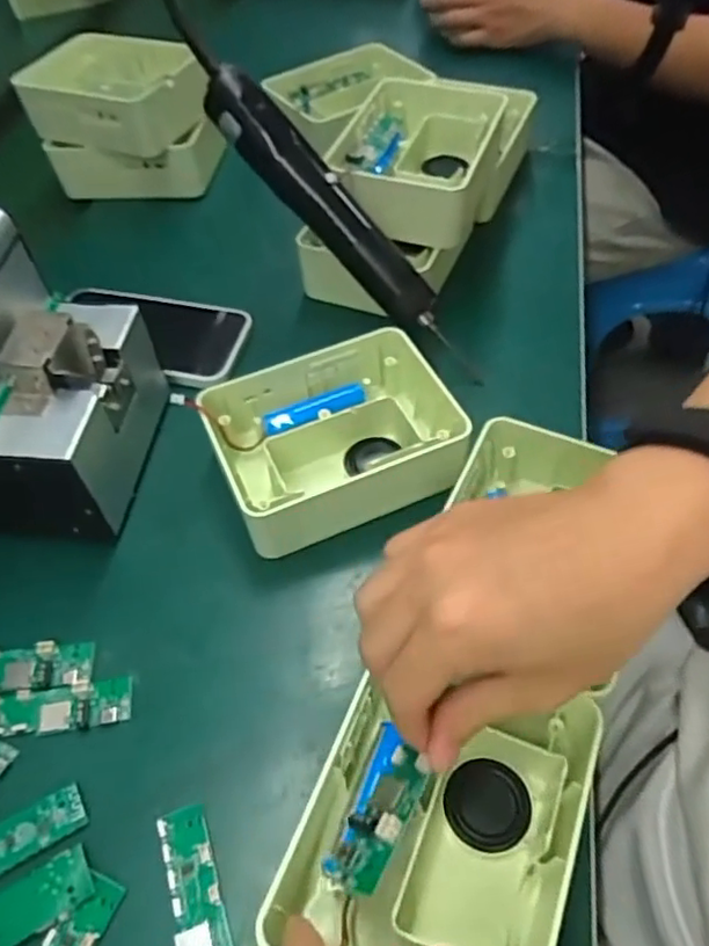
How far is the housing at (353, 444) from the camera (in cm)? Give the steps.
Edge pixels: (226, 482), (451, 392)
Real size parallel to the image plane ≈ 15.0 cm
Apparent size = √((451 − 226)² + (482 − 392)²) = 242 px
Focal length ≈ 700 px
Depth = focal length × real size / apparent size = 700 × 15.0 / 242 = 43.4 cm
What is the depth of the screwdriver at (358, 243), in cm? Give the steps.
Edge pixels: (210, 75), (475, 384)
Real size parallel to the image plane ≈ 27.2 cm
Apparent size = √((475 − 210)² + (384 − 75)²) = 407 px
Depth = focal length × real size / apparent size = 700 × 27.2 / 407 = 46.8 cm
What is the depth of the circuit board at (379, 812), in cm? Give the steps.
Edge pixels: (413, 749), (342, 885)
Real size parallel to the image plane ≈ 6.1 cm
Apparent size = √((413 − 342)² + (885 − 749)²) = 153 px
Depth = focal length × real size / apparent size = 700 × 6.1 / 153 = 27.9 cm
